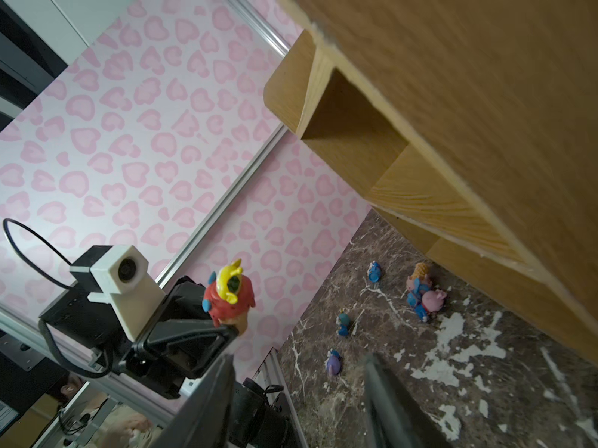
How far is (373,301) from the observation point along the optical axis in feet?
1.733

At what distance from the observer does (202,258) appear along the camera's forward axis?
0.764 meters

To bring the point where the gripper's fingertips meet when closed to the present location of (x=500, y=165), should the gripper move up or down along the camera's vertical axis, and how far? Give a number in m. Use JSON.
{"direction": "up", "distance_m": 0.075}

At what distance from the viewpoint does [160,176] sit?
0.742 m

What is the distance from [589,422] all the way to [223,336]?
1.002 feet

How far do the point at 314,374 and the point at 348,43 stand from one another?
1.883 feet

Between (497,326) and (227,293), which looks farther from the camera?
(497,326)

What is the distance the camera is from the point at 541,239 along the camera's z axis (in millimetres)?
118

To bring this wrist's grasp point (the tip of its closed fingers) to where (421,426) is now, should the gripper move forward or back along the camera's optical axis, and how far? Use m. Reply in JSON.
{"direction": "back", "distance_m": 0.033}

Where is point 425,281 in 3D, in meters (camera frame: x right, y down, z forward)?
(0.206, 0.087, 0.408)

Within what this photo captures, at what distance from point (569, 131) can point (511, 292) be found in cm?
25.1

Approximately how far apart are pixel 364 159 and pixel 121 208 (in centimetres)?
68.8

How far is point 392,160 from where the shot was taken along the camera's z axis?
419mm

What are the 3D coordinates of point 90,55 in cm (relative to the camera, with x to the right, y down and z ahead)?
(-59.0, -44.3, 70.5)

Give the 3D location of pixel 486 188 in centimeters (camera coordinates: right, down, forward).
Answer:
(8.3, -1.5, 11.2)

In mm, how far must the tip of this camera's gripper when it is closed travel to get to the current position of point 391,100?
106

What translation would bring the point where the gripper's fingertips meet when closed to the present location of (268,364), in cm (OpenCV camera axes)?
(-9.4, 34.6, 66.1)

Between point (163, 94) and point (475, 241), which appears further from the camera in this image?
point (163, 94)

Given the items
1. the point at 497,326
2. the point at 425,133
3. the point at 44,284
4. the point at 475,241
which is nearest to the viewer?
the point at 425,133

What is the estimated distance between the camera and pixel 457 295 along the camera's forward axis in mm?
374

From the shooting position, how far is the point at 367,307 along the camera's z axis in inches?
20.99

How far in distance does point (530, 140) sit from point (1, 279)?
3.367 feet

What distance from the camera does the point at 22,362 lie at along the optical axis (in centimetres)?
70.6

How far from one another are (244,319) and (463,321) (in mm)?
301

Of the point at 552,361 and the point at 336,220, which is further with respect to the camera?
the point at 336,220

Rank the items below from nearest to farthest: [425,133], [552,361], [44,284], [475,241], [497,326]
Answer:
1. [425,133]
2. [475,241]
3. [552,361]
4. [497,326]
5. [44,284]

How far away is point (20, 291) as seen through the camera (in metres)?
0.645
